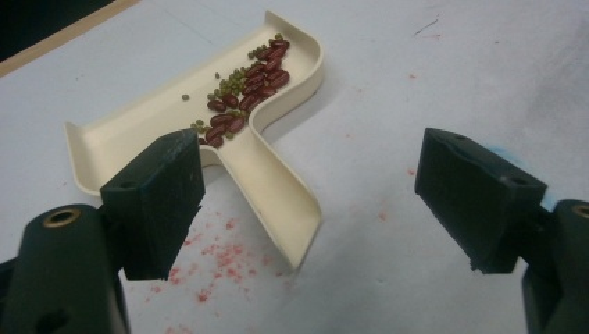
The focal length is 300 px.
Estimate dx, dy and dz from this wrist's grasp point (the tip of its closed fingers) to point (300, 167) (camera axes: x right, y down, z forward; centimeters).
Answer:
(-0.1, 0.5, 6.4)

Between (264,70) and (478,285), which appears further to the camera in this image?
(264,70)

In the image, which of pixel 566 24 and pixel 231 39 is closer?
pixel 566 24

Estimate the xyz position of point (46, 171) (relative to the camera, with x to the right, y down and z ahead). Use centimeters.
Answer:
(-17.9, 0.3, 21.5)

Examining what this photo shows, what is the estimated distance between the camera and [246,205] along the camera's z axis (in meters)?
0.165

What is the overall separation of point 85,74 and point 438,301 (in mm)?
328

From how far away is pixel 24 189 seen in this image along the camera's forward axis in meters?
0.210

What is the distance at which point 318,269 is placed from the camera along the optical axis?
0.453 feet

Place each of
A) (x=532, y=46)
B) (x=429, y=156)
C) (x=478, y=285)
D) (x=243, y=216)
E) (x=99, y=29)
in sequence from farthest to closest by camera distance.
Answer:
(x=99, y=29) → (x=532, y=46) → (x=243, y=216) → (x=478, y=285) → (x=429, y=156)

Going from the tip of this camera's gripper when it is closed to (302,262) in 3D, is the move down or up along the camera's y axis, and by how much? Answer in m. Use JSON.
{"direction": "down", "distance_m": 0.049}

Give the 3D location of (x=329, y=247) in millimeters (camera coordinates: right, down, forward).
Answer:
(17, 38, 143)

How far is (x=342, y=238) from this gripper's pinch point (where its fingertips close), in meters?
0.056

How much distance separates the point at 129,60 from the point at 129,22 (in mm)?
74

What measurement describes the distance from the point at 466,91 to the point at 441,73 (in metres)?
0.021

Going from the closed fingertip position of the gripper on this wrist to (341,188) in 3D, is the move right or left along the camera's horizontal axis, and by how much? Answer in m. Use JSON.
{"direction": "right", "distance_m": 0.020}

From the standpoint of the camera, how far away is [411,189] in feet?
0.495

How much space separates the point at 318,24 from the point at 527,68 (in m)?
0.150

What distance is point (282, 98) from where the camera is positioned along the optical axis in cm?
18.5

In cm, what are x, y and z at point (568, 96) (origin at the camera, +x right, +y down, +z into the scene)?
(14.9, -3.8, 16.3)

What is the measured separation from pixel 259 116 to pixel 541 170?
5.86 inches

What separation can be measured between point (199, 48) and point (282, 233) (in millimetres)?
194

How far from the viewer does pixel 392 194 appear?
0.497ft

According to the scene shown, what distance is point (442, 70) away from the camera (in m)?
0.192

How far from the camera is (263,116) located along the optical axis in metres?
0.185

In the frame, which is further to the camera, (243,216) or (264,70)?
(264,70)

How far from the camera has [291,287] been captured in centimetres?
13.6

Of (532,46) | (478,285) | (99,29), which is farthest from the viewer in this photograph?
(99,29)
